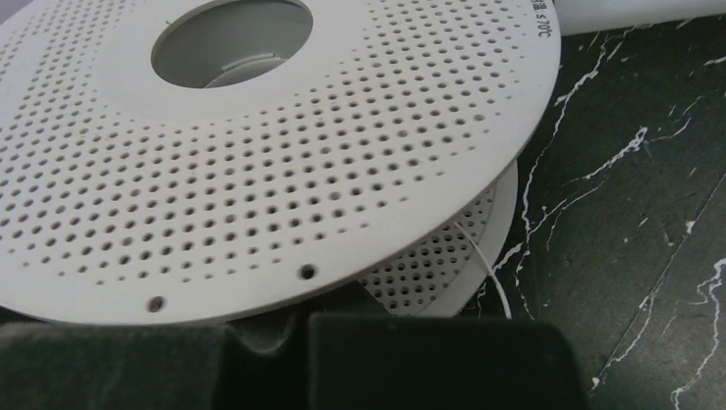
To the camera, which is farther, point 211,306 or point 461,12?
point 461,12

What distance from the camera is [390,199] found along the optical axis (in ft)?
0.292

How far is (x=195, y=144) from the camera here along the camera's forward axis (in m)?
0.104

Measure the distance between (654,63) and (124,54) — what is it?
19.2 centimetres

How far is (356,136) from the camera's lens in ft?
0.331

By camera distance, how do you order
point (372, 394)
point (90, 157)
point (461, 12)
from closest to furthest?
1. point (372, 394)
2. point (90, 157)
3. point (461, 12)

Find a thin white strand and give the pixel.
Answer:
[488, 265]

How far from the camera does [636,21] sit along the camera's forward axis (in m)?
0.147

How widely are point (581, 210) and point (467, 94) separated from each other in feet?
0.269

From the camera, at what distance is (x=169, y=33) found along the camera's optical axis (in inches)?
5.53

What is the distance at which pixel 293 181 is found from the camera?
0.309 ft

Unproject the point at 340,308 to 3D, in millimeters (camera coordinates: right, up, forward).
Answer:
(-5, -21, 88)

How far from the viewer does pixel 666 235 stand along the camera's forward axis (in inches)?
5.70

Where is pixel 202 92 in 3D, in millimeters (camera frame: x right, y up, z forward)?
(-45, 31, 116)

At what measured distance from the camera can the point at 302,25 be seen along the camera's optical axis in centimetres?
14.3

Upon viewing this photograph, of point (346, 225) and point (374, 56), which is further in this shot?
point (374, 56)

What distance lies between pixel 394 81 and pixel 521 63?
33 mm

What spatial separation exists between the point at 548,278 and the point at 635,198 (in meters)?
0.041

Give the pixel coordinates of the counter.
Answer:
(663, 211)
